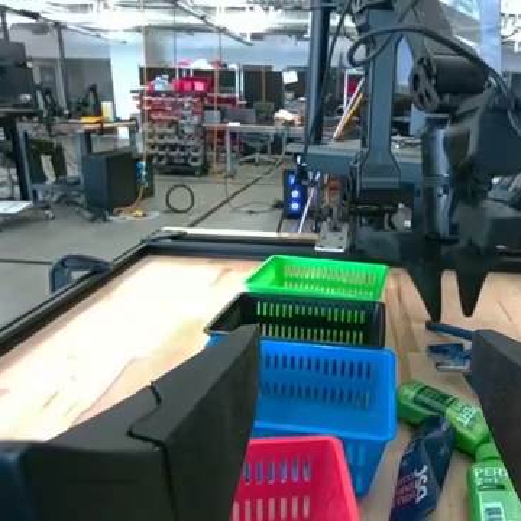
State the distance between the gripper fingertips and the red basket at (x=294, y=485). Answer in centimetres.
~23.6 cm
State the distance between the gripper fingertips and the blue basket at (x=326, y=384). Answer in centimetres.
~36.2 cm
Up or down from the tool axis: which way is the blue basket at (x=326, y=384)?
down
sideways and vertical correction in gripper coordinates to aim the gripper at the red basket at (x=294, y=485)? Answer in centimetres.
left: 3.1 cm, down: 18.5 cm
